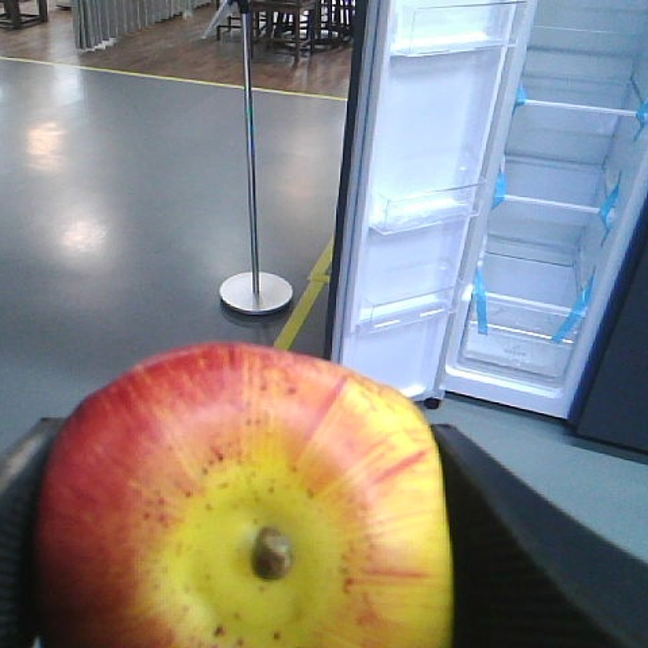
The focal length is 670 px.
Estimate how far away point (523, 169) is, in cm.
203.9
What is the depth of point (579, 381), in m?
1.821
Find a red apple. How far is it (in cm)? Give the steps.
Position in the image: (246, 506)
Endpoints: (42, 495), (443, 495)
Apparent span = 443 - 42 = 401 px
True span ≈ 5.8 cm
Depth = focal length * true span / apparent span = 670 * 5.8 / 401 = 9.7 cm
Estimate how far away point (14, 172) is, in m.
3.524
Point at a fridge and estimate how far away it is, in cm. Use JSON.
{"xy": [563, 230], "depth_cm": 208.2}
